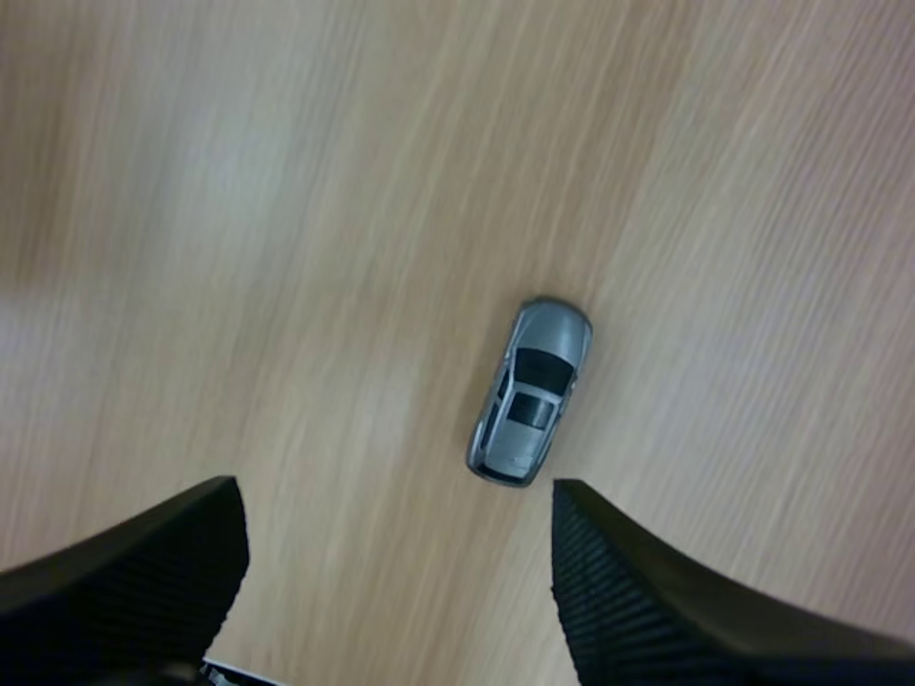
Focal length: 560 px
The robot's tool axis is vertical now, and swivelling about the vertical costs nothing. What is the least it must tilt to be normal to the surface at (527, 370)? 23 degrees
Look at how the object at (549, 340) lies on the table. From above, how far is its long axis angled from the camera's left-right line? 70 degrees
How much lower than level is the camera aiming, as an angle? 80 degrees
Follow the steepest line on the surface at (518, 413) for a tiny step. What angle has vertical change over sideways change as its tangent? 1 degree
